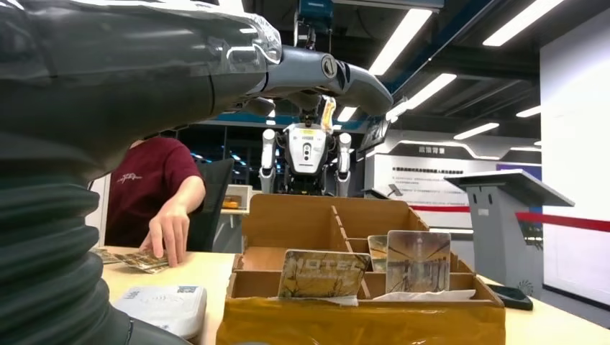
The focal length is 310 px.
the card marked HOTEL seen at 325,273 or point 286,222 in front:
card marked HOTEL seen at 325,273
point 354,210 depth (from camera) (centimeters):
36.4
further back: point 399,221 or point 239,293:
point 399,221
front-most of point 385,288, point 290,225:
point 385,288
